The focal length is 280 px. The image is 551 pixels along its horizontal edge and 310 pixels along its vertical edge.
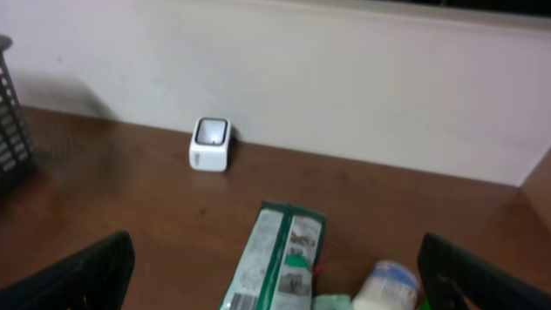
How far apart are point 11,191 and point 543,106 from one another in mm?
1147

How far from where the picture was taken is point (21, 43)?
73.7 centimetres

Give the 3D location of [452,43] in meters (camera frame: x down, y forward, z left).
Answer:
(-0.222, 0.562, -0.352)

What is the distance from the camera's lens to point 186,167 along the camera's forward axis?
696 millimetres

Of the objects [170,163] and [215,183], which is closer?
[215,183]

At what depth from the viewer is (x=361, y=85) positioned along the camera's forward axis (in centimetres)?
64.7

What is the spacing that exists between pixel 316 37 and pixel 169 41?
0.34 meters

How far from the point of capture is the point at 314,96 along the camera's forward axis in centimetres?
68.4

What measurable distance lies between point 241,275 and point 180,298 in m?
0.10

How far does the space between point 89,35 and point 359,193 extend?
2.512 ft

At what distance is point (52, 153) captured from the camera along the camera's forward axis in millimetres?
697

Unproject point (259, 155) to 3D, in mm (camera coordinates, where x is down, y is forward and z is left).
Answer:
(1, 758, 44)

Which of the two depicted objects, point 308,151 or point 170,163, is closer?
point 170,163

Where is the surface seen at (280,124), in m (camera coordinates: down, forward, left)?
(-0.082, 0.746, -0.012)

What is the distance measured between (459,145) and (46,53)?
1.09 metres

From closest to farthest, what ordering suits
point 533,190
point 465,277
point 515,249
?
point 465,277 < point 515,249 < point 533,190

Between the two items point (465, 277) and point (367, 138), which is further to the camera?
point (367, 138)

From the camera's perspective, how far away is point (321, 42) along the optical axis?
60.5 centimetres

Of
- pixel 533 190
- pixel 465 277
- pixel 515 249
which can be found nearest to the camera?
pixel 465 277

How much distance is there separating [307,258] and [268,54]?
0.44 m

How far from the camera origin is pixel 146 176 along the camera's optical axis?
2.163 feet

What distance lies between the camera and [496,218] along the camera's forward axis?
25.25 inches

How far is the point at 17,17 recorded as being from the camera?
693mm
